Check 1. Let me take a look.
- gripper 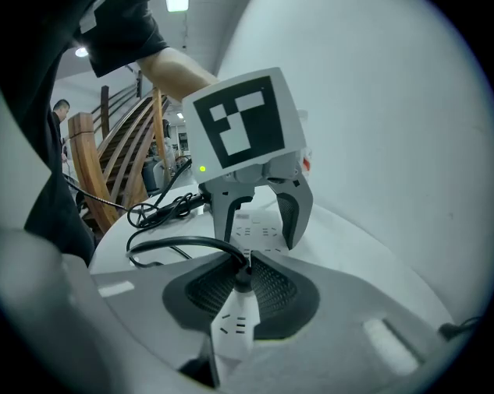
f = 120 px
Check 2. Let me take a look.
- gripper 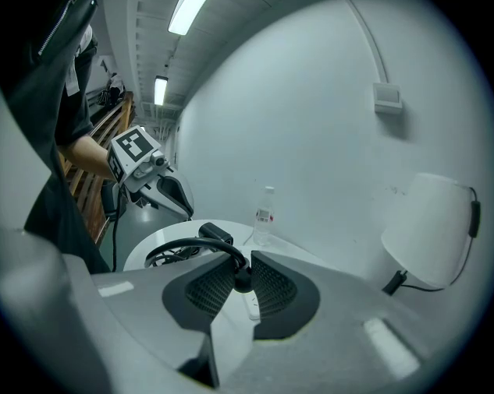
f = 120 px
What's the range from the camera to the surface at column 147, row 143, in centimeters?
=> 16.2
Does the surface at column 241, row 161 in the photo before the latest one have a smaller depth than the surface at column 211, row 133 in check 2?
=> Yes.
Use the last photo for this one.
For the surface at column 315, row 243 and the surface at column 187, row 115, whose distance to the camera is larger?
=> surface at column 187, row 115
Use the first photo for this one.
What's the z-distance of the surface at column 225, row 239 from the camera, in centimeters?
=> 15.2
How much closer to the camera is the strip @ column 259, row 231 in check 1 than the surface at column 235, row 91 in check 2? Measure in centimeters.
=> 51.0
